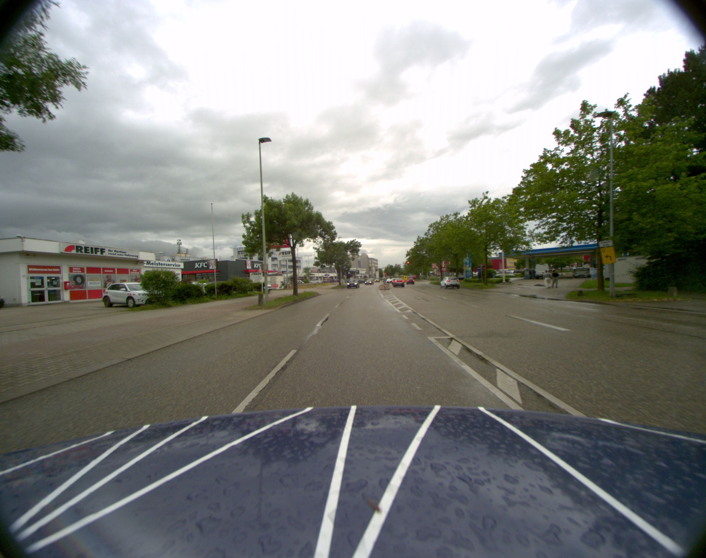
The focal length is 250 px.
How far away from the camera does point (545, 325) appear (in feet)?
26.8

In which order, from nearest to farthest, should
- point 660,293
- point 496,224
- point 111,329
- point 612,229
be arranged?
1. point 111,329
2. point 612,229
3. point 660,293
4. point 496,224

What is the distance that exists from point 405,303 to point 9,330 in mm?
17417

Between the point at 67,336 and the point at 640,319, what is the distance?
19.5 meters

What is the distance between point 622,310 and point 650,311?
0.84 meters

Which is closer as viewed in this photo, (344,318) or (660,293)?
(344,318)

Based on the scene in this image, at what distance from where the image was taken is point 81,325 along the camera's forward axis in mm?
9731

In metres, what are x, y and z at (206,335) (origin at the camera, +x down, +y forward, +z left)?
(1.70, 7.83, 4.67)

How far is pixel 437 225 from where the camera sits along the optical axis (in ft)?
178

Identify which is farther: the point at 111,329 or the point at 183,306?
the point at 183,306

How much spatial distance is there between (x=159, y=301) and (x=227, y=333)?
10.4 m

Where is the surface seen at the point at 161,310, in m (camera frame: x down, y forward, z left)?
(1.64, 14.30, 11.15)

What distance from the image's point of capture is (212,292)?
63.2 feet

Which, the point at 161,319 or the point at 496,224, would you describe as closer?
the point at 161,319

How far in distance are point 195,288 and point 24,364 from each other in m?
13.7

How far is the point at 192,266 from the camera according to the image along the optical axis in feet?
165

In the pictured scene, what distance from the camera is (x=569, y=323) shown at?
334 inches

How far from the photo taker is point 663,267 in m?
15.8

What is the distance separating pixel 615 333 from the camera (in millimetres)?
7044

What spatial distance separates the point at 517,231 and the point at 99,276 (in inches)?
1741

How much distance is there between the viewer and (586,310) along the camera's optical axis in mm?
11637

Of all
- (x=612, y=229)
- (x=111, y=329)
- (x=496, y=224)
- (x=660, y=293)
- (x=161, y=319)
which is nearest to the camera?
(x=111, y=329)

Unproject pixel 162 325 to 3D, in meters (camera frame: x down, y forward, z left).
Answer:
(1.67, 9.50, 7.35)
